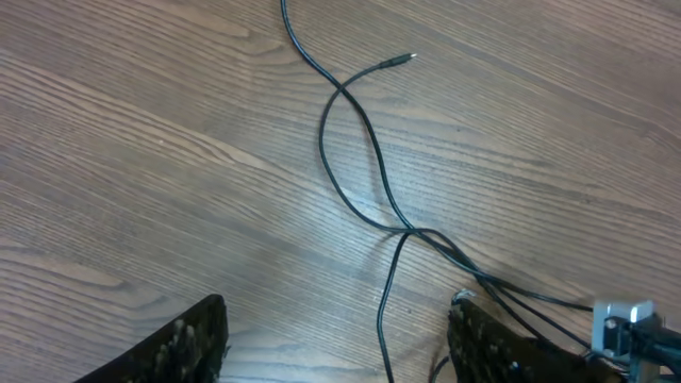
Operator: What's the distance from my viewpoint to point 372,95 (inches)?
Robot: 14.9
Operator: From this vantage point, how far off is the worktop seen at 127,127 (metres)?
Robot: 0.343
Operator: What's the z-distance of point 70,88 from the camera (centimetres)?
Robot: 33.9
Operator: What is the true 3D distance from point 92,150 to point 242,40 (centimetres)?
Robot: 18.6
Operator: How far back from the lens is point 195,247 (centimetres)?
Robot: 34.3
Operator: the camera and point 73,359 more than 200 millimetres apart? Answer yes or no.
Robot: Yes.
